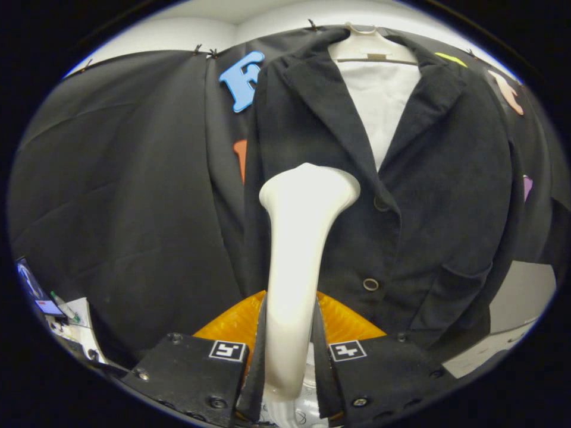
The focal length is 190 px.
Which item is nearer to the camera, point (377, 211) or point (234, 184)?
point (377, 211)

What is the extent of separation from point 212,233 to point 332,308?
900mm

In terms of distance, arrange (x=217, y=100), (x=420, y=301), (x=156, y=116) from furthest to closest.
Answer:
(x=217, y=100), (x=156, y=116), (x=420, y=301)

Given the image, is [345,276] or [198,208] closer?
[345,276]

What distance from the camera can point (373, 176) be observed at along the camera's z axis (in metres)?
0.187

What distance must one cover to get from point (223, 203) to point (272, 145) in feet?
2.234

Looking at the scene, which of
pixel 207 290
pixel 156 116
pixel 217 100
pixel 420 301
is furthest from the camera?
pixel 207 290

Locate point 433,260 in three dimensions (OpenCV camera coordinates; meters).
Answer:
(0.181, 0.064, 0.175)

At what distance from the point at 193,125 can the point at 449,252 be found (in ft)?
3.259

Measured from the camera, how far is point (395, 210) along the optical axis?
0.603 feet

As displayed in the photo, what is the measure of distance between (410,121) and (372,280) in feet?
0.751

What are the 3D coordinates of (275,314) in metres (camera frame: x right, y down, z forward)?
(-0.007, 0.070, 0.102)

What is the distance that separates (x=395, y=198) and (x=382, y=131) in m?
0.095

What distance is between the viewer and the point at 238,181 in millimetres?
813

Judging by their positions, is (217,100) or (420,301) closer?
(420,301)

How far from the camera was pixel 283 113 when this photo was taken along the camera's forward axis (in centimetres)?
23.0

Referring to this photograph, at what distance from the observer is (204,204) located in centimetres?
85.5

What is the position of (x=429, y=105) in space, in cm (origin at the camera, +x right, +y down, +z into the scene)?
(15.8, -14.1, 12.9)

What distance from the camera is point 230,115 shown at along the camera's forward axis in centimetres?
76.1

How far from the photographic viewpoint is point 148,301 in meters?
0.652

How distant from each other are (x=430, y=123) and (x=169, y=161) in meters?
0.860

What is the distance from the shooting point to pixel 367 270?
21.8 centimetres

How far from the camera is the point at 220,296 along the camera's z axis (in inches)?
39.59
